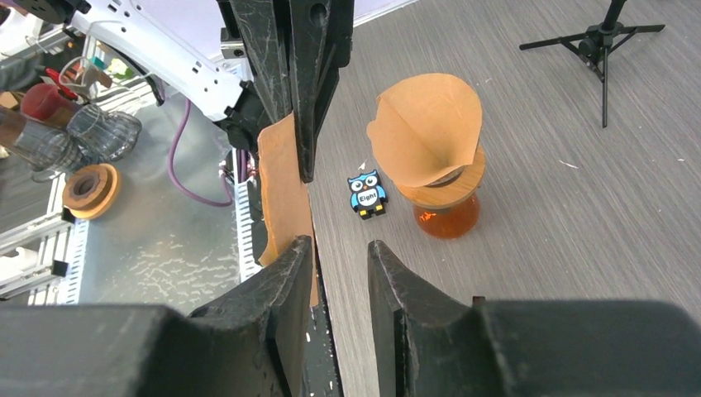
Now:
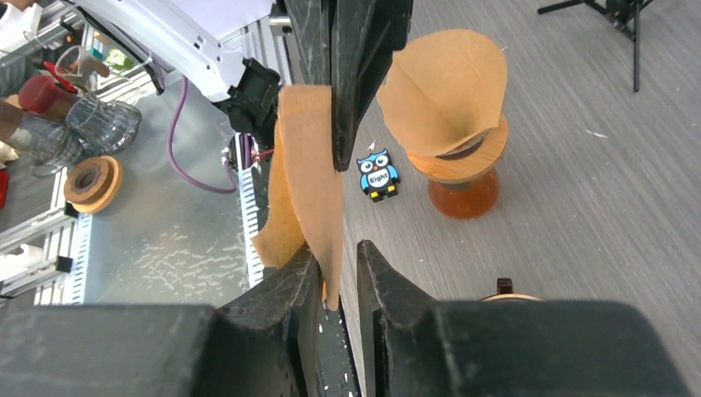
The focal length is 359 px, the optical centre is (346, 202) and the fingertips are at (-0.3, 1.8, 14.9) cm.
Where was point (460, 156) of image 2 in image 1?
[441, 185]
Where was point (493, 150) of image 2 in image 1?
[471, 180]
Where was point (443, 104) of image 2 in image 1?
[427, 136]
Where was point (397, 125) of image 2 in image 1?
[385, 156]
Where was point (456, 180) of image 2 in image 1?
[437, 206]
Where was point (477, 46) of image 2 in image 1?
[457, 89]
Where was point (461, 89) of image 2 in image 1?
[443, 125]
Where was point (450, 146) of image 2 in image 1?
[432, 178]
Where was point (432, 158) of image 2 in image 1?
[416, 187]
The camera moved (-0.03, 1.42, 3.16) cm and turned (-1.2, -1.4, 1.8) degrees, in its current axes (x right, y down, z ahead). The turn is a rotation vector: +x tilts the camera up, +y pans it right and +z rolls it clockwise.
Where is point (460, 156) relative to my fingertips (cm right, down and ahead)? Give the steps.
Match in image 1: (441, 185)
Lens distortion: small
Corrected for the turn = (441, 185) rotated by (1.2, 1.4, -1.8) degrees = (450, 174)
Disparity in y = 174 - 156 = 18 px
Pixels from centre = 174 - 202 = -28 px
Depth = (focal length * move down - pixels from centre * move ahead) / disparity = (359 * 1.42 - (-28) * 3.16) / 18 = (509.78 - (-88.48)) / 18 = 598.26 / 18 = 33.2 cm
Right of the camera ≈ 10.7 cm
Down from the camera ≈ -4.3 cm
Offset = (right, down, depth) - fingertips = (10.7, -4.3, 33.2) - (-0.3, 1.8, 14.9) = (11.0, -6.1, 18.3) cm
Between the fingers? no
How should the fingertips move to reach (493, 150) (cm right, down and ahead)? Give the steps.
Match in image 1: (471, 180)
Lens distortion: small
Corrected for the turn = (471, 180) rotated by (1.2, 1.4, -1.8) degrees = (480, 168)
Disparity in y = 168 - 150 = 18 px
Pixels from centre = 168 - 202 = -34 px
Depth = (focal length * move down - pixels from centre * move ahead) / disparity = (359 * 1.42 - (-34) * 3.16) / 18 = (509.78 - (-107.44)) / 18 = 617.22 / 18 = 34.3 cm
Right of the camera ≈ 14.2 cm
Down from the camera ≈ -5.1 cm
Offset = (right, down, depth) - fingertips = (14.2, -5.1, 34.3) - (-0.3, 1.8, 14.9) = (14.5, -6.9, 19.4) cm
Between the fingers? no
